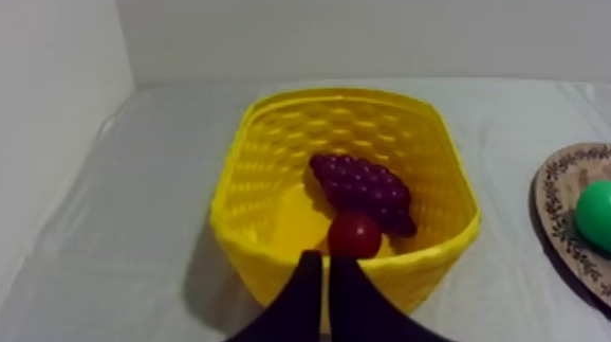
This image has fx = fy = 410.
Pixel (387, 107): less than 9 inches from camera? no
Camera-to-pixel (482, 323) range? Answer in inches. 12.4 inches
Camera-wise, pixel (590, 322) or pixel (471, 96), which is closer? pixel (590, 322)
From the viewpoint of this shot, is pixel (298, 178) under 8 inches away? no
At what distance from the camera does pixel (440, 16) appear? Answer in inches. 24.8 inches
